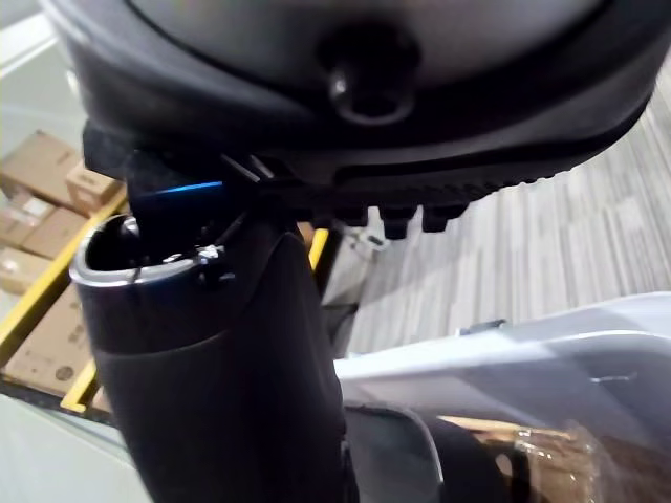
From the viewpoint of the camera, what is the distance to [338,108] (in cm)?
5.6

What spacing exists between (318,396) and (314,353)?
10mm

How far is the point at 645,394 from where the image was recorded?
0.448ft

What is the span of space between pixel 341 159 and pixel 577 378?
6.38 inches

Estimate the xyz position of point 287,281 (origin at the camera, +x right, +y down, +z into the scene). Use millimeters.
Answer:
(-11, 5, 67)

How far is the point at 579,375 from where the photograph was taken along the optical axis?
0.491 feet

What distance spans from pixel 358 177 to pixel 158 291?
4.4 centimetres

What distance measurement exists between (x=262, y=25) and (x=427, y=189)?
0.147 ft

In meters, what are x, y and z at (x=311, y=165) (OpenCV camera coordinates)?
(-0.006, -0.018, 0.063)

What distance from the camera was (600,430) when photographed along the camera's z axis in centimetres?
15.2

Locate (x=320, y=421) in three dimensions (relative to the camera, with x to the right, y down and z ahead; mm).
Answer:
(-5, 39, 75)

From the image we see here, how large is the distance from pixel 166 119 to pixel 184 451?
0.060 m

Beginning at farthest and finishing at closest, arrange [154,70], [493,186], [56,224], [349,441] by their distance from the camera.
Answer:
[56,224], [349,441], [493,186], [154,70]

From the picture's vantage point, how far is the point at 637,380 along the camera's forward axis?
0.448ft

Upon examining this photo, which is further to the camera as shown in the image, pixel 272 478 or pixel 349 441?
pixel 349 441

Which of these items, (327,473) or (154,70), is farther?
(327,473)

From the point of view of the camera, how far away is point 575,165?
7.2 centimetres

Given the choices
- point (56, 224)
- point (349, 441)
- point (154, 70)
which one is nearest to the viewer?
point (154, 70)

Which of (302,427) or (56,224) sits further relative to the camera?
(56,224)

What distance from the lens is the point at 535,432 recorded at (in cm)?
15.6

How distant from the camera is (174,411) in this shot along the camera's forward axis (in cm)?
5.6

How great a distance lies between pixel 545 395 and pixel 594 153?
0.138m

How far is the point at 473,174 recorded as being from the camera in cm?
6.8
